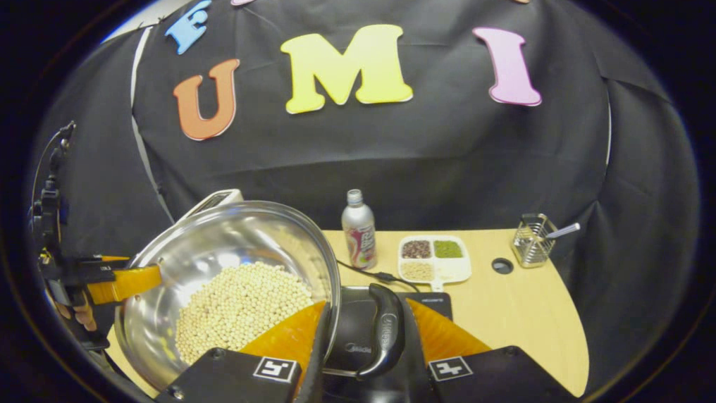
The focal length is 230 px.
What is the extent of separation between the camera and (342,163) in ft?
2.16

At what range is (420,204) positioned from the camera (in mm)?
678

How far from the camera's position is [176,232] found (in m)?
0.21

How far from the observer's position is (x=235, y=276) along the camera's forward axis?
215 millimetres

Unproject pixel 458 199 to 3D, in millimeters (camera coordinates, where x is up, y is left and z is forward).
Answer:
(12, -305, 643)

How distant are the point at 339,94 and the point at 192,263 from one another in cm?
57.9

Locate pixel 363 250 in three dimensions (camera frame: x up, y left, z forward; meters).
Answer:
(-0.115, -0.012, 0.461)

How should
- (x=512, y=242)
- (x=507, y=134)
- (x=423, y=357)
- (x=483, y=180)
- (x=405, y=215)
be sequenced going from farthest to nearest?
(x=405, y=215)
(x=483, y=180)
(x=507, y=134)
(x=512, y=242)
(x=423, y=357)

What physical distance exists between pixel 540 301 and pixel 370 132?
24.82 inches

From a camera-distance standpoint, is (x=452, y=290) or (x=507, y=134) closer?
(x=452, y=290)

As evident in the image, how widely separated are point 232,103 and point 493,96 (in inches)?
30.35

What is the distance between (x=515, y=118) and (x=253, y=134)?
2.571ft

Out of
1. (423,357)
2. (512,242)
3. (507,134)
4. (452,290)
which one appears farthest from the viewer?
(507,134)

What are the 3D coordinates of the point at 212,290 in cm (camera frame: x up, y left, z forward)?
(-11.0, 16.5, 19.7)

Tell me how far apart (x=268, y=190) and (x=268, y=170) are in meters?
0.08

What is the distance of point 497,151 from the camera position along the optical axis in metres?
0.55

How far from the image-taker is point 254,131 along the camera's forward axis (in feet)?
2.07

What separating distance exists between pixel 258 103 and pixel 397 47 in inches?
17.62

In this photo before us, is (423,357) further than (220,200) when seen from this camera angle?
No

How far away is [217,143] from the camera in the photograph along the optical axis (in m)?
0.65

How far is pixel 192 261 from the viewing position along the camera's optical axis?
0.21 metres

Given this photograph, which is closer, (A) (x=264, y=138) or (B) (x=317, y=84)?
(B) (x=317, y=84)

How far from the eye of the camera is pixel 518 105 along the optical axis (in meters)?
0.46
